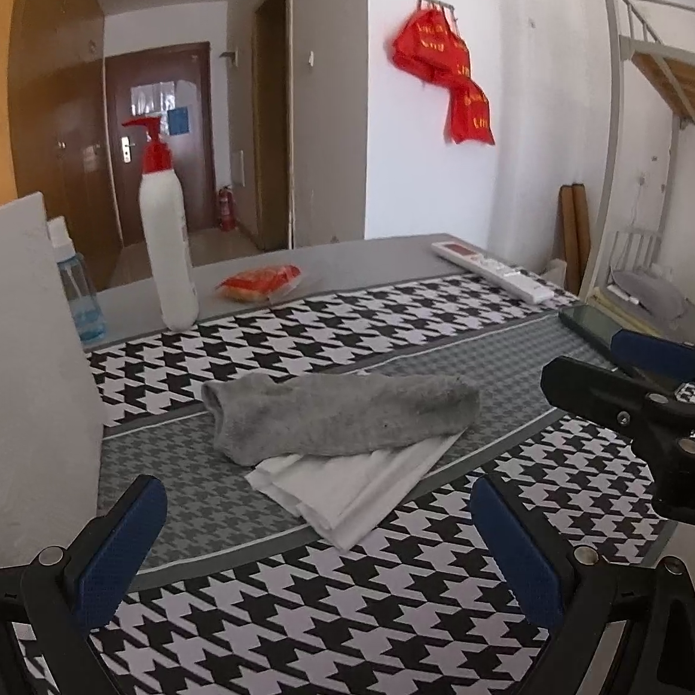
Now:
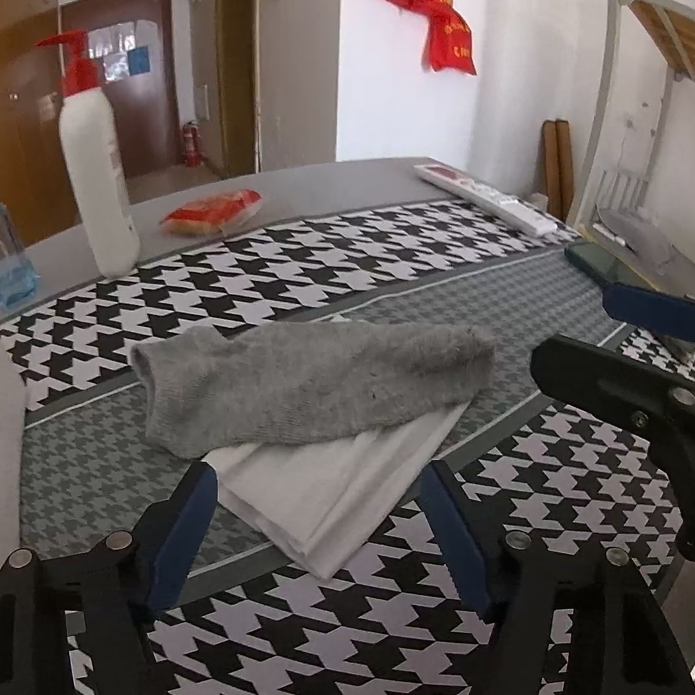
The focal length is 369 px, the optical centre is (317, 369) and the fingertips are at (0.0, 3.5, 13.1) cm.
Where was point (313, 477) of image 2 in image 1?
[339, 479]
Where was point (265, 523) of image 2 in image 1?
[305, 509]
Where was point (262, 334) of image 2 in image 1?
[303, 381]
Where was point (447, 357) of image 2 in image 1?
[441, 399]
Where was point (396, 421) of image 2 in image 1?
[402, 444]
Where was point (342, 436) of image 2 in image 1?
[361, 453]
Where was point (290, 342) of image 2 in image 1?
[324, 388]
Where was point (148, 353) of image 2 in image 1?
[218, 389]
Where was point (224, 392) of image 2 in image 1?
[275, 420]
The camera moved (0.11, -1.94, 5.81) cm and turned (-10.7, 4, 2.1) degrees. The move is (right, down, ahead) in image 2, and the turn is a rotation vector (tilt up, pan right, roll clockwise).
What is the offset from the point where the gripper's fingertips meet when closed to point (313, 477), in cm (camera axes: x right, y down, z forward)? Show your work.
Match in image 1: (339, 479)
Lens distortion: small
Corrected for the turn = (339, 479) rotated by (10.7, -4, -2.1) degrees = (315, 407)
Parallax in y = 407 - 477 = -70 px
Pixels from centre = 407 - 369 = 38 px
Depth = (focal length · move down - pixels from centre · move ahead) / parallax = (369 · (-1.94) - 38 · 5.81) / (-70) = (-715.86 - 220.78) / (-70) = -936.64 / (-70) = 13.4 cm
Right of the camera = (x - centre x) · depth / focal length = (313 - 317) · 13.4 / 369 = -0.1 cm
Down from the camera = (y - centre y) · depth / focal length = (477 - 369) · 13.4 / 369 = 3.9 cm
Offset = (right, down, depth) - fingertips = (-0.1, 3.9, 13.4) - (0.0, 3.5, 13.1) = (-0.1, 0.4, 0.3) cm
Between the fingers? yes
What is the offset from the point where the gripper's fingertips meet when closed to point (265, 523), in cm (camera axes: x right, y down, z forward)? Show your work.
Match in image 1: (305, 509)
Lens distortion: small
Corrected for the turn = (305, 509) rotated by (10.7, -4, -2.1) degrees = (284, 436)
Parallax in y = 436 - 523 = -87 px
Pixels from centre = 436 - 369 = 67 px
Depth = (focal length · move down - pixels from centre · move ahead) / parallax = (369 · (-1.94) - 67 · 5.81) / (-87) = (-715.86 - 389.27) / (-87) = -1105.13 / (-87) = 12.7 cm
Right of the camera ≈ -1.9 cm
Down from the camera ≈ 5.6 cm
Offset = (right, down, depth) - fingertips = (-1.9, 5.6, 12.7) - (0.0, 3.5, 13.1) = (-1.9, 2.1, -0.4) cm
Between the fingers? no
